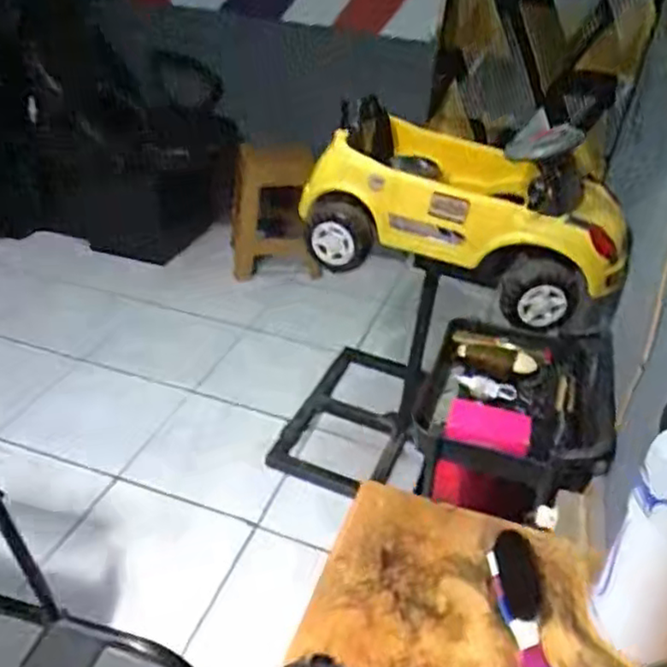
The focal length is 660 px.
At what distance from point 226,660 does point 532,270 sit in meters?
1.079

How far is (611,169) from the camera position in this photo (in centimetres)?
153.1

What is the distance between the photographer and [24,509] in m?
1.544

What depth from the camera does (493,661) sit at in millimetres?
426

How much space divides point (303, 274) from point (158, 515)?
116.4 centimetres

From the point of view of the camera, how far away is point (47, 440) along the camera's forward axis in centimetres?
210.5

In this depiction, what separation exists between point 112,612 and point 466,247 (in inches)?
43.78

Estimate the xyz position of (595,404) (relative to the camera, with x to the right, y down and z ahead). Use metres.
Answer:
(0.434, 0.117, 1.101)

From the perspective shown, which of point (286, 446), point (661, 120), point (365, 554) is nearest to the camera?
point (365, 554)

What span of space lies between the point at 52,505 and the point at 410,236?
1048 millimetres

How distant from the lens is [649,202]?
145.2cm

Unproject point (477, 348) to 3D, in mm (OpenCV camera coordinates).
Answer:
(271, 28, 1249)

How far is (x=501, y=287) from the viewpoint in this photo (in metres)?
1.460

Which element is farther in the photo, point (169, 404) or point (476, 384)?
point (169, 404)

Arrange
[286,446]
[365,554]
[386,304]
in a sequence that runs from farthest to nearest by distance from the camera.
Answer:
[386,304] → [286,446] → [365,554]

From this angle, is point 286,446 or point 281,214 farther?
point 281,214

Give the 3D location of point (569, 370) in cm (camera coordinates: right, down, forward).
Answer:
(42.1, 6.6, 118.4)

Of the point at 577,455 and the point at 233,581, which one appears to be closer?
the point at 577,455

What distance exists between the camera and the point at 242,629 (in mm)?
1503

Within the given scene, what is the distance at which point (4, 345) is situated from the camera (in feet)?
7.028

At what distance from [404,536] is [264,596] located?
116.7cm

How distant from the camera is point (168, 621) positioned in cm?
148.3

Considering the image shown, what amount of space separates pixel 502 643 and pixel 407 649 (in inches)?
2.46
